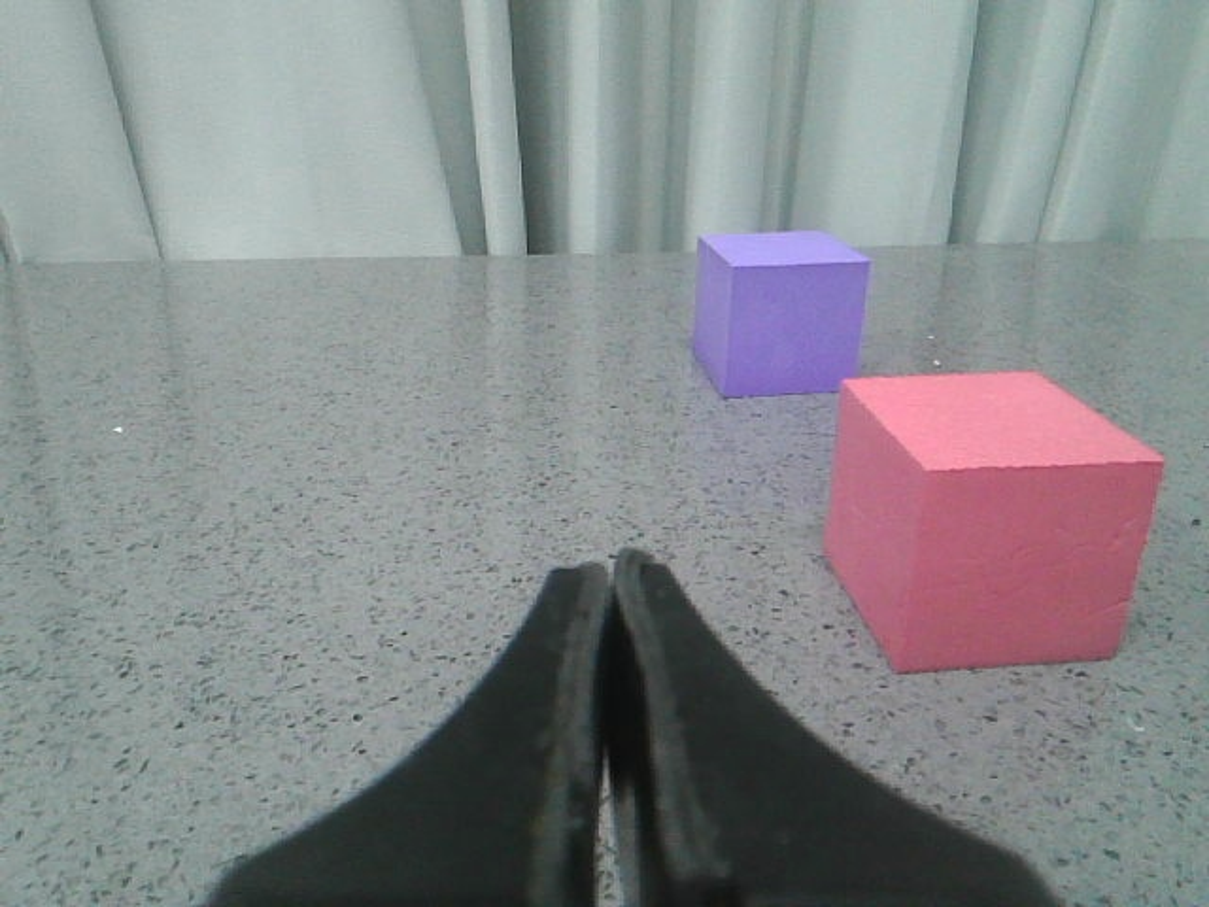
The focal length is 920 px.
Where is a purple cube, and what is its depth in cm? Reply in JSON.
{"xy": [781, 308], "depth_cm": 39.4}
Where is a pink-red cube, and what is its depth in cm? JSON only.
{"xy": [988, 514], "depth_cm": 22.3}
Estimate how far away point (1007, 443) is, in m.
0.23
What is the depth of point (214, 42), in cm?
56.9
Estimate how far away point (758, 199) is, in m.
0.66
